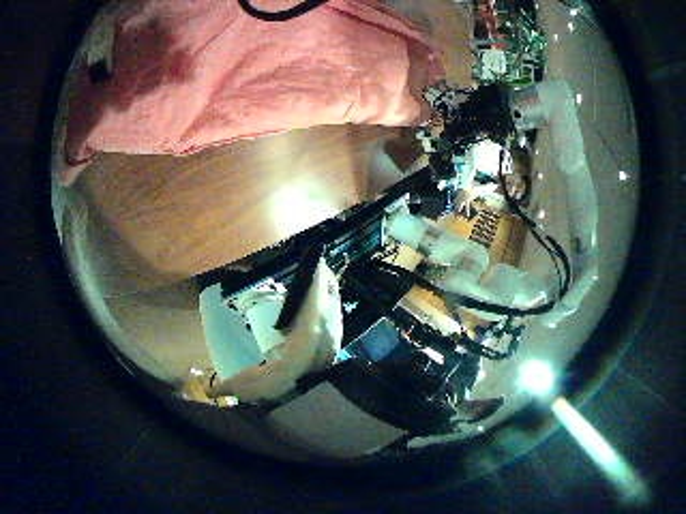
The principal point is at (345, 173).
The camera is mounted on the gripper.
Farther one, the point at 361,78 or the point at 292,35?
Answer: The point at 361,78
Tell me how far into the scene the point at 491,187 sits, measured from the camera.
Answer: Approximately 93.2 centimetres
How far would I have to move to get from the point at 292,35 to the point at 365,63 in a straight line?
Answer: Approximately 10.5 centimetres
